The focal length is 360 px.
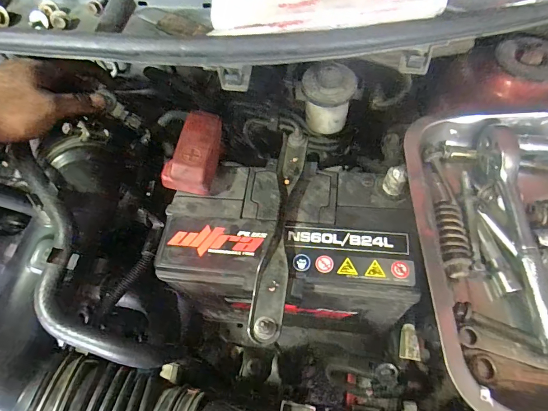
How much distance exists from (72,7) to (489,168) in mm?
430

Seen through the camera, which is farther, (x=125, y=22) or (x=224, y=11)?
(x=125, y=22)

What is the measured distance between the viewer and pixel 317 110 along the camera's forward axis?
14.68 inches

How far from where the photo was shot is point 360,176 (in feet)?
1.12

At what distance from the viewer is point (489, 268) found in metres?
0.28

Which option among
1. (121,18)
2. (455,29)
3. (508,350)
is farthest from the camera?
(121,18)

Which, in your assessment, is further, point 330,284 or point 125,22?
point 125,22

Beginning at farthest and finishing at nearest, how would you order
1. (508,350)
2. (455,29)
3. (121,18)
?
(121,18), (455,29), (508,350)

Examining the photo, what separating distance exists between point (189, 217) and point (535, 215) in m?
0.30

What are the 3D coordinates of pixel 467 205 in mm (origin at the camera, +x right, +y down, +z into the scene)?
(166, 0, 304)

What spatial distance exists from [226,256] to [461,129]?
9.90 inches

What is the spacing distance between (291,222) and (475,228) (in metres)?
0.16

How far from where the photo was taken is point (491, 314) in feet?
0.92

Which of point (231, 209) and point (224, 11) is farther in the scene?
point (231, 209)

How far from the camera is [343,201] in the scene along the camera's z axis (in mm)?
328

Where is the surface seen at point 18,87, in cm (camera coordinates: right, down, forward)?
(-21.5, -10.0, 30.3)

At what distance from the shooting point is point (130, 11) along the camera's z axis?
35.1 centimetres

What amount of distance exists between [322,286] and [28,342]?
0.772 feet

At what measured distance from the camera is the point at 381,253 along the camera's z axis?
29.9 cm

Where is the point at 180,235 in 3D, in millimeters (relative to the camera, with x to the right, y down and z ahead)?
(-85, 27, 323)

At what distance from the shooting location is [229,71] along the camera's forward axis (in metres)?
0.30

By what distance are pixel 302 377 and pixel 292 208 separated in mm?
357

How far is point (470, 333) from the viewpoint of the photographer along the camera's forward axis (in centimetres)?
26.8
